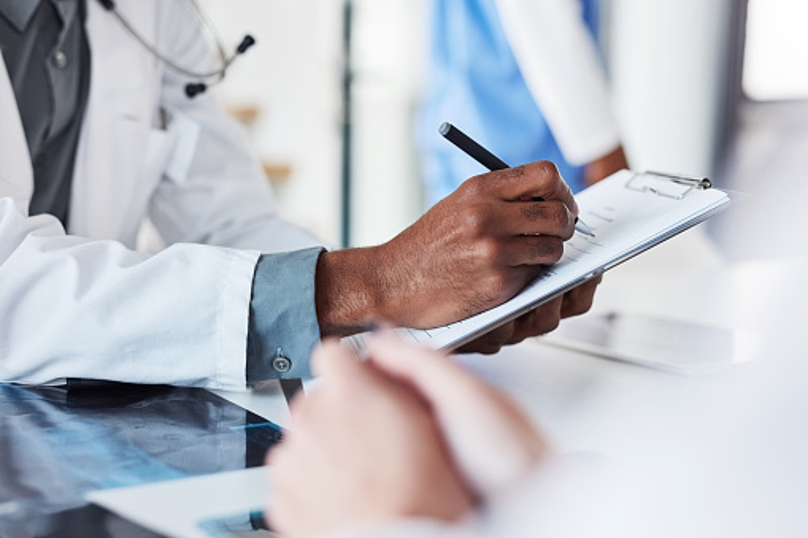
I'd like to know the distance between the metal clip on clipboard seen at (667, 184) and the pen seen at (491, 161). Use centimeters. ~13.3 centimeters
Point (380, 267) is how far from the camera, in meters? ~1.030 meters
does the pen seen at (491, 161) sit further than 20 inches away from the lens yes
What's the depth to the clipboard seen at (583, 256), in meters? ~1.031 meters
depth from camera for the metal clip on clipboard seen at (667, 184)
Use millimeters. ~1098 millimeters
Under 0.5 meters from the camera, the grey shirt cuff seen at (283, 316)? no
